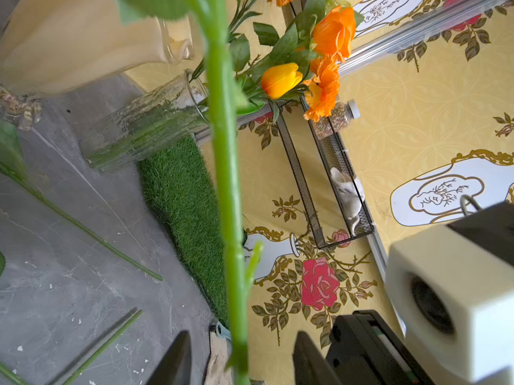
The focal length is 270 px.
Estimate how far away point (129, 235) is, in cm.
43.8
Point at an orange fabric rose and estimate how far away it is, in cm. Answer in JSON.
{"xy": [325, 83], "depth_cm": 32.8}
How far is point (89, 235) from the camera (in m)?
0.364
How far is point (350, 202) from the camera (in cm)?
62.7
